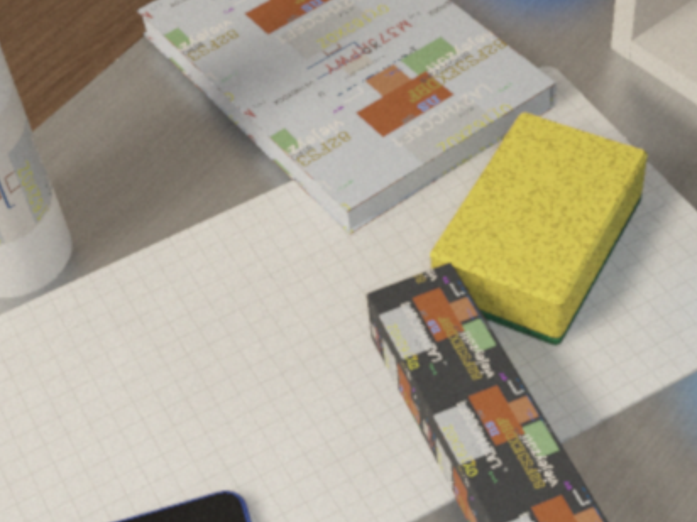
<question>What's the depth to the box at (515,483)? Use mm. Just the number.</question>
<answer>574</answer>
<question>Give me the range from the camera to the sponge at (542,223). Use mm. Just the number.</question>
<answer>663</answer>
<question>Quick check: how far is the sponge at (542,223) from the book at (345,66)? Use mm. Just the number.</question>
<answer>167</answer>
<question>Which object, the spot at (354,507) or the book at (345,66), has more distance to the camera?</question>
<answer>book at (345,66)</answer>
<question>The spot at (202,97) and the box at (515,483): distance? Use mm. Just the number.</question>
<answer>326</answer>
